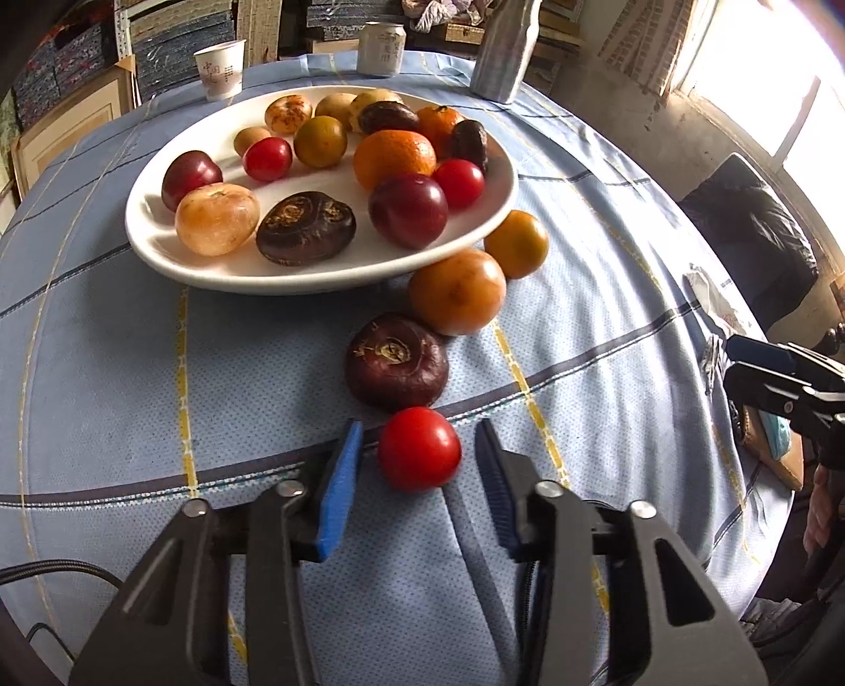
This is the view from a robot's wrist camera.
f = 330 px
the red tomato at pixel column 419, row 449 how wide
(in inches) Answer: 1.1in
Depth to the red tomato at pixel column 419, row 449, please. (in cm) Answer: 10.3cm
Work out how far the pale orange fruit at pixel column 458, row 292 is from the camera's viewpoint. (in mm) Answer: 127mm
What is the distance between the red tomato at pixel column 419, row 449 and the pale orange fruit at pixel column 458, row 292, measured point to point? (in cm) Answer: 6.2cm
